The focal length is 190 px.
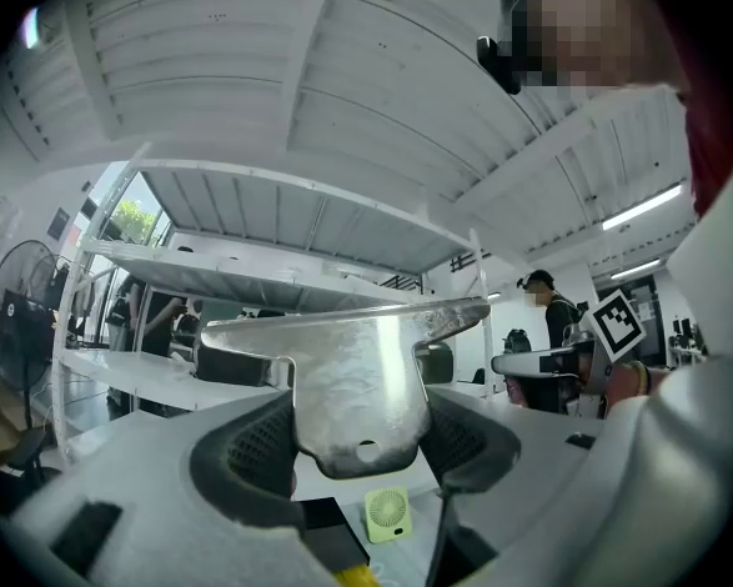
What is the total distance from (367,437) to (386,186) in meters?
1.987

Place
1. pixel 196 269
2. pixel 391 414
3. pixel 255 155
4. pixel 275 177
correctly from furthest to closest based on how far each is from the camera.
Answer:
1. pixel 255 155
2. pixel 275 177
3. pixel 196 269
4. pixel 391 414

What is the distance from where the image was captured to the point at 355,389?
0.252 ft

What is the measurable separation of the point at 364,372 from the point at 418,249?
1.226m

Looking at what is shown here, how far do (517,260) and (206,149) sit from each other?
168.04 inches

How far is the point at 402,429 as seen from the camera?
7.0 centimetres

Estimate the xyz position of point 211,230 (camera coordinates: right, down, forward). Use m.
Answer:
(-1.012, -0.424, 0.986)

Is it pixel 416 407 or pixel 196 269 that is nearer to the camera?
pixel 416 407

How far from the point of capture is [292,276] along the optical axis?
580mm

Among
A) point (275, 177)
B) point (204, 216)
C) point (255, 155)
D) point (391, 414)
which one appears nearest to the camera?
point (391, 414)

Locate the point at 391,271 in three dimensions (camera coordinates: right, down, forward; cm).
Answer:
(20.4, -17.9, 152.5)

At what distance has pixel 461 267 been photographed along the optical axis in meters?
4.323

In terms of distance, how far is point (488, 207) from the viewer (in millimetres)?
2044

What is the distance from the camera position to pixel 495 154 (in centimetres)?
135.5

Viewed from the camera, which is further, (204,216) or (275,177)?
(204,216)

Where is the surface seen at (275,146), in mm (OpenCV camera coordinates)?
(-759, -1261, 1267)

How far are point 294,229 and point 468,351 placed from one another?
17.152 ft

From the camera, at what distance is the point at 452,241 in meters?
1.041

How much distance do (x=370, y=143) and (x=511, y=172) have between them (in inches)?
53.47

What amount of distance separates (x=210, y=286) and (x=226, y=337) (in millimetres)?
966

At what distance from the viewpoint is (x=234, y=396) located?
45.5 cm

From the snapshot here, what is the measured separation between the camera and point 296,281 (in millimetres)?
582

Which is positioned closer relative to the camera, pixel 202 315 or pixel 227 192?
pixel 227 192
